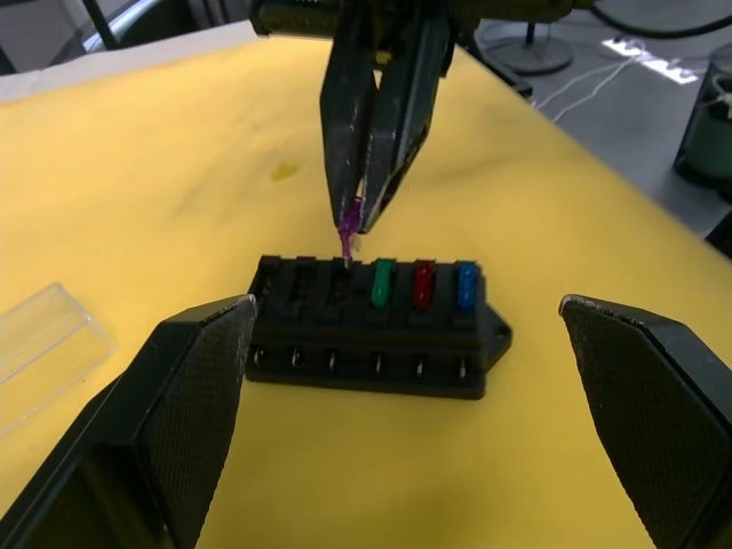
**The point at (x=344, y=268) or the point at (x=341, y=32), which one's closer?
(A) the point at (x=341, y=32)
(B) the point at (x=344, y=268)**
(A) the point at (x=341, y=32)

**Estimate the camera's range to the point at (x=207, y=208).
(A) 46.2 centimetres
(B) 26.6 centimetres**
(B) 26.6 centimetres

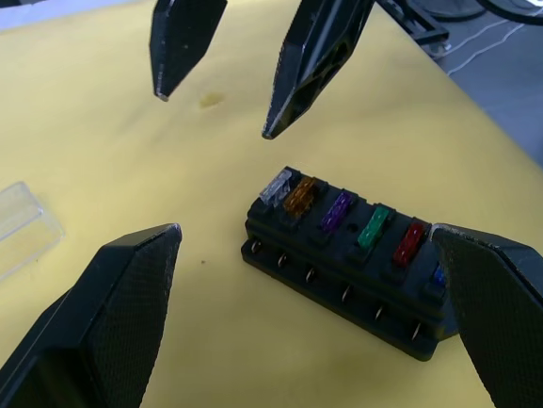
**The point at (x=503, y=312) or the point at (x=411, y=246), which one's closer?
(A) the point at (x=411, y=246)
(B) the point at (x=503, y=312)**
(B) the point at (x=503, y=312)

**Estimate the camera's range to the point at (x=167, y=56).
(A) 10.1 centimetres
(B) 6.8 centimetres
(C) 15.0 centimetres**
(C) 15.0 centimetres

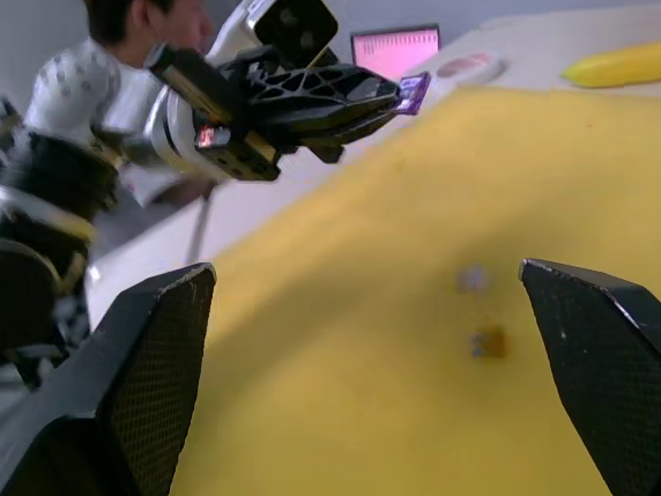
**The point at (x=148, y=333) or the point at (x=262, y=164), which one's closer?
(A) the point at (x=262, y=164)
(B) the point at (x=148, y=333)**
(B) the point at (x=148, y=333)

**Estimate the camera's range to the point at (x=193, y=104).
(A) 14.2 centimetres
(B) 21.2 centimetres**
(B) 21.2 centimetres

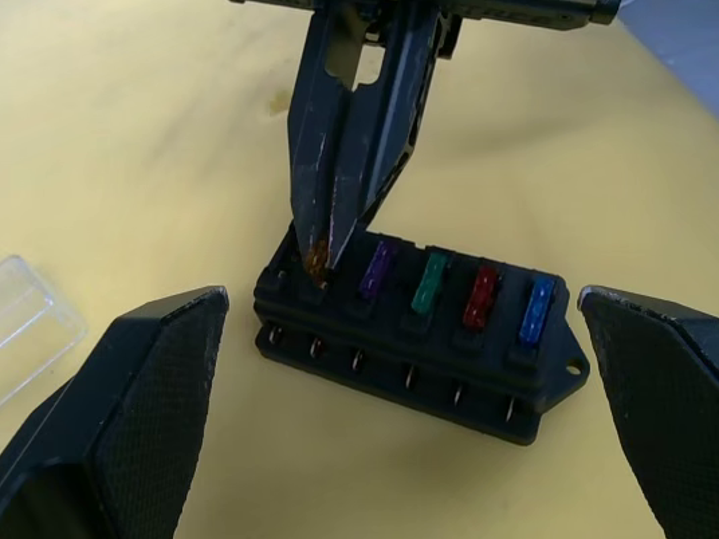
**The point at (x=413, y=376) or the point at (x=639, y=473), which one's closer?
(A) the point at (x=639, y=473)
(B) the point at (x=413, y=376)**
(A) the point at (x=639, y=473)

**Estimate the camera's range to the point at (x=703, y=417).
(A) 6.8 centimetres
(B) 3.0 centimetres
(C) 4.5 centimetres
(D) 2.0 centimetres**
(A) 6.8 centimetres

